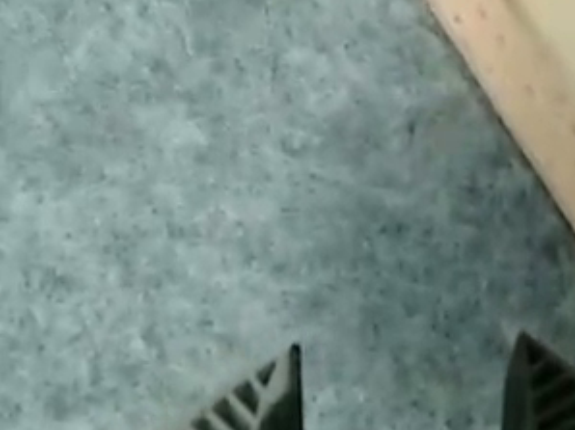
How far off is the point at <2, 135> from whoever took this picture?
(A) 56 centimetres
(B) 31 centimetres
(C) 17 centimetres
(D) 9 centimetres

C

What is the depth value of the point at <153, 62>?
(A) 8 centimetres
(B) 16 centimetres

B

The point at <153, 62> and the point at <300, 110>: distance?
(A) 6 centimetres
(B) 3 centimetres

B

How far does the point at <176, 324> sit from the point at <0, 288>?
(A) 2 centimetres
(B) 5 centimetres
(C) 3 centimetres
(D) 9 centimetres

C

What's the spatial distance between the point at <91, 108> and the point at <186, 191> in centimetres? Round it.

2 centimetres.

